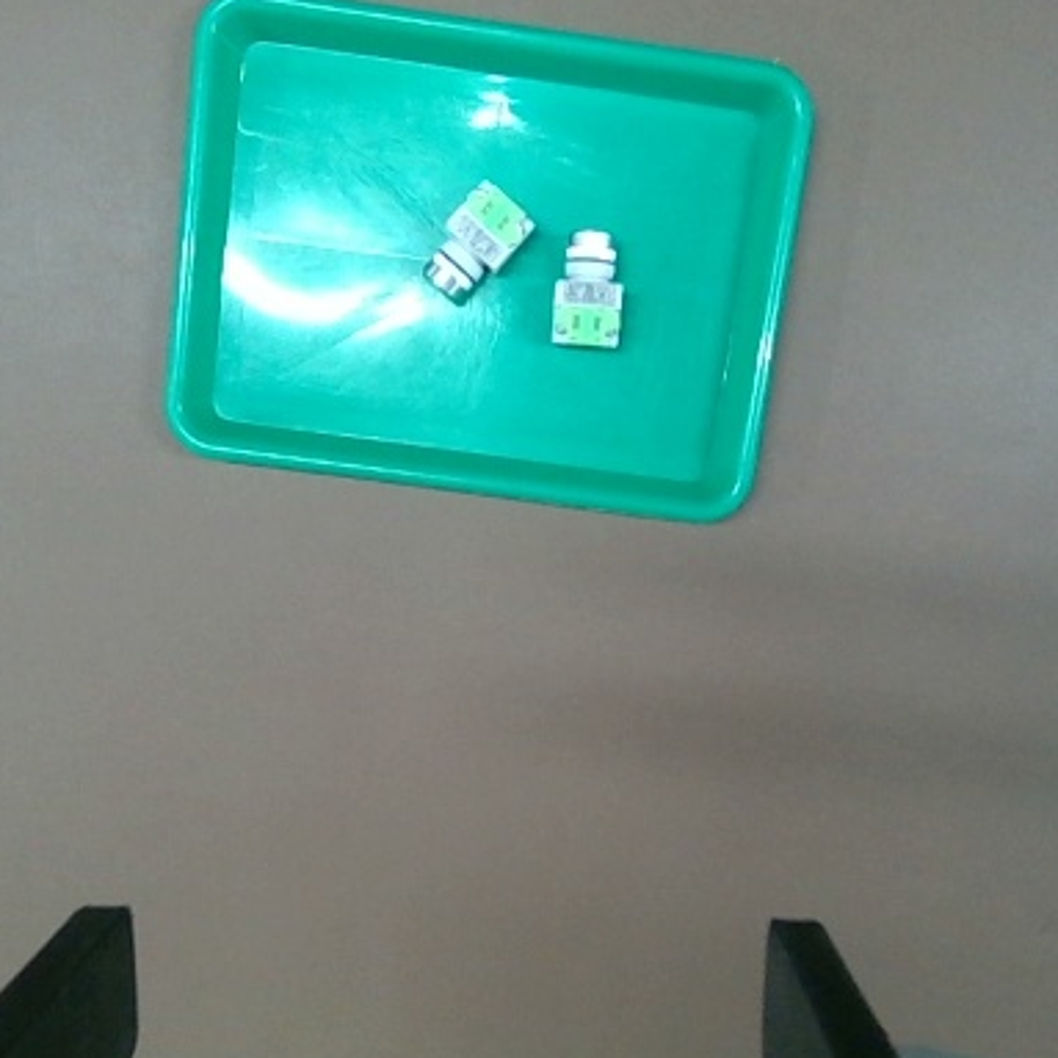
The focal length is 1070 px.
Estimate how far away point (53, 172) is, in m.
0.605
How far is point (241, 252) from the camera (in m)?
0.615
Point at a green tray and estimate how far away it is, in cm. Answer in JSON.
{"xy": [349, 120], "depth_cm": 60.3}
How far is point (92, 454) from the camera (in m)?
0.632
